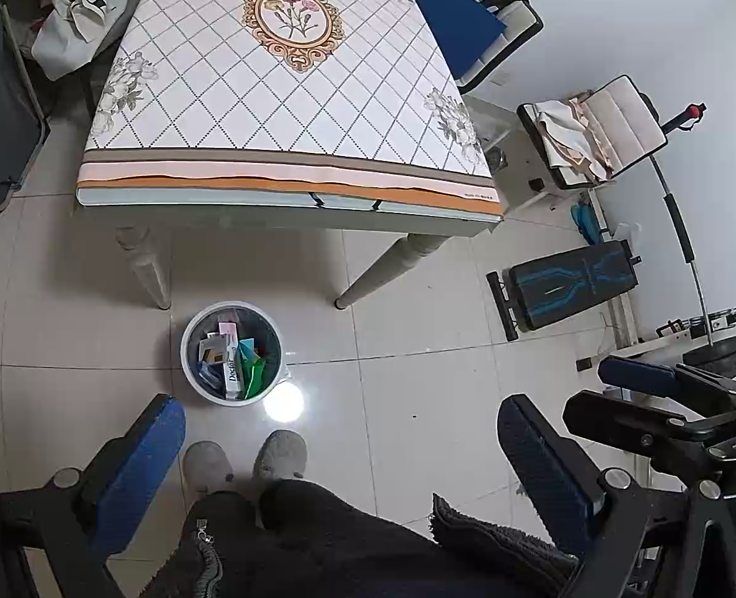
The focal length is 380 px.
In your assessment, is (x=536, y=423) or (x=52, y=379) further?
(x=52, y=379)

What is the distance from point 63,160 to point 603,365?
152.8cm

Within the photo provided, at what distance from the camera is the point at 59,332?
0.844 m

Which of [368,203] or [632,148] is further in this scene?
[632,148]

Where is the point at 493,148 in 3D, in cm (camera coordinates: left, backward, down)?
(-62.4, -171.0, -72.6)

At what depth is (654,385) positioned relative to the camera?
0.589ft

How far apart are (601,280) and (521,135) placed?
1005 mm

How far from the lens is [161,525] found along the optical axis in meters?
0.816

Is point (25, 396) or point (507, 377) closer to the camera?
point (25, 396)

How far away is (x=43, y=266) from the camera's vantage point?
2.835ft

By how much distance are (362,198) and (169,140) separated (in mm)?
287

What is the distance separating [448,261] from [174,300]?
3.352 feet

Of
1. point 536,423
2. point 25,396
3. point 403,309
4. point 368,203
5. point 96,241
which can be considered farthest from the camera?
point 403,309

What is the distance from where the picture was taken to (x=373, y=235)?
1395 millimetres

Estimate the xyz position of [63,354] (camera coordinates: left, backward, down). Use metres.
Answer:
(0.866, -0.834, 0.169)

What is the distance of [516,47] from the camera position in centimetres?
107.2

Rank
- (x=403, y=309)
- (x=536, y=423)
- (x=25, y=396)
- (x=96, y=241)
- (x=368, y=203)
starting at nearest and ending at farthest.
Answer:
(x=536, y=423), (x=368, y=203), (x=25, y=396), (x=96, y=241), (x=403, y=309)

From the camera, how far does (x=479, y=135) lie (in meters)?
1.658

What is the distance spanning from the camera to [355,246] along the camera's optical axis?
53.10 inches

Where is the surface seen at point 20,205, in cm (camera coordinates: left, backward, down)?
(116.3, -86.0, -30.8)

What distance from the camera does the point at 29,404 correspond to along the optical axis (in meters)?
0.740

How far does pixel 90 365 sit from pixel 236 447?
0.486 metres

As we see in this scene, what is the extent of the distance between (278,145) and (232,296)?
0.707 m
